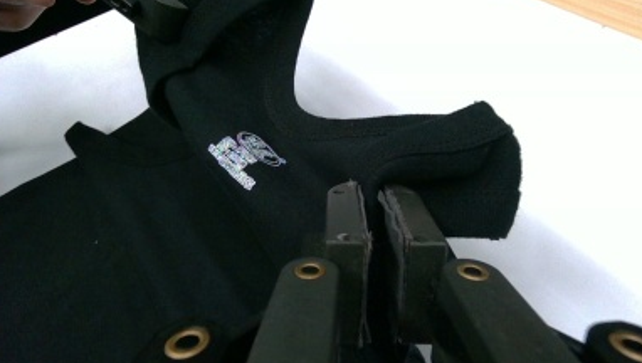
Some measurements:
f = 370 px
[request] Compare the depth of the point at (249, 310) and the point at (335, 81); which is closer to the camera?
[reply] point at (249, 310)
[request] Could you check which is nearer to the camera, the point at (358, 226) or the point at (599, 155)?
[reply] point at (358, 226)
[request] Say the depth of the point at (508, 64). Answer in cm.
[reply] 28
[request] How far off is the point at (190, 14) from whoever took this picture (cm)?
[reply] 18
